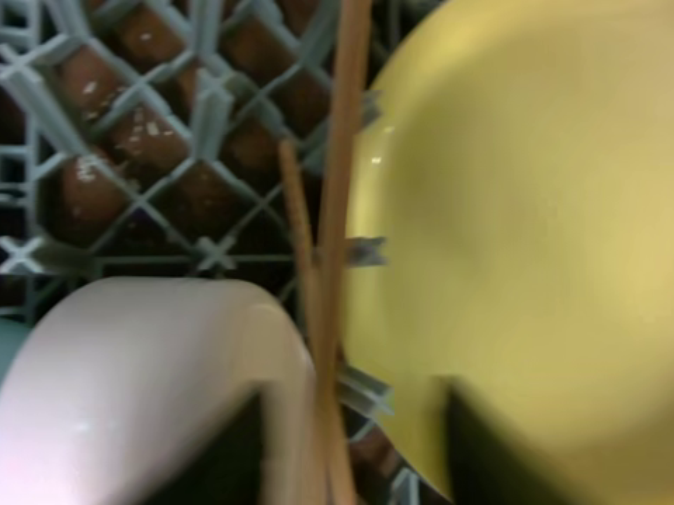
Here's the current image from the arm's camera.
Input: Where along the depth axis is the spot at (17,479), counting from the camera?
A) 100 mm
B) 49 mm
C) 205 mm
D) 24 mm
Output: A
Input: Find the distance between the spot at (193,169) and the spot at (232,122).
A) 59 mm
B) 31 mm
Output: B
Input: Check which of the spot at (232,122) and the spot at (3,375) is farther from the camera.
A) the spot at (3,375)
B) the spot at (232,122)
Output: B
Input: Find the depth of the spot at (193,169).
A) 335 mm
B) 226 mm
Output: B
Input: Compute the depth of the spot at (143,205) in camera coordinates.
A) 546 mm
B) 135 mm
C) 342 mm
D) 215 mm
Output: D
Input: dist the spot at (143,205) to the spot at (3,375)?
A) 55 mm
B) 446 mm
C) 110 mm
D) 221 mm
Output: C
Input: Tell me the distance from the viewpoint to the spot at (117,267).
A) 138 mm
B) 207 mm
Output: B
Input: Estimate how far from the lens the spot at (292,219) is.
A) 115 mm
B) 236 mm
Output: B
